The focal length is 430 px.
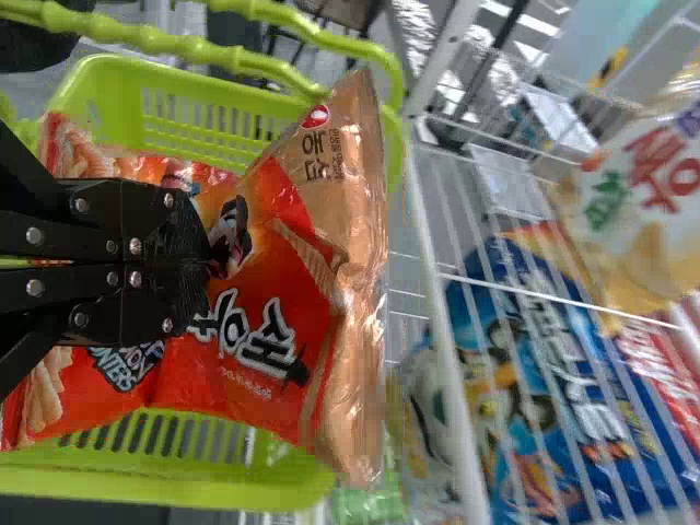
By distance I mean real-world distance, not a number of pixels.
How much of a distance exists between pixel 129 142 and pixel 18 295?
40.6 centimetres

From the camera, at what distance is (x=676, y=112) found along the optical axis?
33.6 centimetres

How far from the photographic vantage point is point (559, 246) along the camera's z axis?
0.425 metres

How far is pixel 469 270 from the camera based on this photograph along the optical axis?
45.9 cm

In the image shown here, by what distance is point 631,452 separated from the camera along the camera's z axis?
1.067ft

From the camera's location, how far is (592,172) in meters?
0.399

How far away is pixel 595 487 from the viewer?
324mm

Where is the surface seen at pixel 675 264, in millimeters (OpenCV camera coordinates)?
(239, 3, 319)

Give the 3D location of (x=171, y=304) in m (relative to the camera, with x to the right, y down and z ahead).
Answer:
(-0.062, 0.015, 0.144)

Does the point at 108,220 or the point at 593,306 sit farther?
the point at 593,306

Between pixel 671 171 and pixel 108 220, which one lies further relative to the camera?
pixel 671 171

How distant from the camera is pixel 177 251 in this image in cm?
14.9

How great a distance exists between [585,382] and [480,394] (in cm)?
9.2

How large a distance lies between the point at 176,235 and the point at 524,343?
0.339 metres

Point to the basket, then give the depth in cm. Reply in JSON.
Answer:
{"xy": [235, 498], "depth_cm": 23.0}

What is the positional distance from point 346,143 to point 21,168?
0.337 ft

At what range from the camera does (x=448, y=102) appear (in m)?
2.798

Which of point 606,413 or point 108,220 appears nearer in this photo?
point 108,220
